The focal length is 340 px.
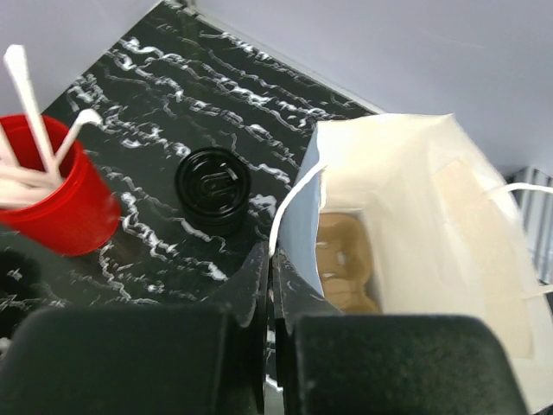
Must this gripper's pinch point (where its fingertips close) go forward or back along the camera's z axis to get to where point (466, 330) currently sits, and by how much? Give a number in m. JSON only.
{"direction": "back", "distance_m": 0.116}

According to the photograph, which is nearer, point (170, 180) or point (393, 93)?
point (170, 180)

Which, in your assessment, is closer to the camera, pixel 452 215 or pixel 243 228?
pixel 452 215

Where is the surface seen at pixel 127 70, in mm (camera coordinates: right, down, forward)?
(-246, -230, 548)

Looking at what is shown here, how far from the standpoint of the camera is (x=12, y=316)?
33 mm

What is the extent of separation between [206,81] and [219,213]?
284mm

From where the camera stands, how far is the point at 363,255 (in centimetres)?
43.6

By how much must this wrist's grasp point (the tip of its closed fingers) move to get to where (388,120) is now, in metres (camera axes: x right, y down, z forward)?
(0.087, -0.089, 0.110)

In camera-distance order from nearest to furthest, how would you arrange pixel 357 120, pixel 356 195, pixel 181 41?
1. pixel 357 120
2. pixel 356 195
3. pixel 181 41

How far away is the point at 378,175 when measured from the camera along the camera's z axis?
327 mm

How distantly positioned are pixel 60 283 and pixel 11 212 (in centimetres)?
15.3

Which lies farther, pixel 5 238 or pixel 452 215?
pixel 5 238

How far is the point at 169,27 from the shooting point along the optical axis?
595 millimetres

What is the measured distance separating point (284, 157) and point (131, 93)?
264 millimetres

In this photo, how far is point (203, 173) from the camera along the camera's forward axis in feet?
1.375

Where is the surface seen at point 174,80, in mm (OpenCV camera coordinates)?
(-172, -215, 556)

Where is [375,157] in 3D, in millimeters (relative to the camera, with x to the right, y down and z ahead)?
(87, -47, 299)

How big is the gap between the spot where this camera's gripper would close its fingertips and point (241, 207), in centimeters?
26.0

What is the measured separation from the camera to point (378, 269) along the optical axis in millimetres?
417

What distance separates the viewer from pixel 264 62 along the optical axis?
1.983ft

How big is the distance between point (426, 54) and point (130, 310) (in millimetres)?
613

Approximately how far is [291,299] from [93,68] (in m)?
0.598

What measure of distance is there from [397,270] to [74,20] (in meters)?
0.546

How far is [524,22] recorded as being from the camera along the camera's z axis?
1.444 feet

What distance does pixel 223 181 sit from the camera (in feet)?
1.381

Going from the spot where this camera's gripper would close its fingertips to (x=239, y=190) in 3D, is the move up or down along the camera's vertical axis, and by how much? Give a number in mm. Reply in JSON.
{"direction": "up", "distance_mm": 44}

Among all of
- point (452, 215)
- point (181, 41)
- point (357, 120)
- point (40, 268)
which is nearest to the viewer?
point (357, 120)
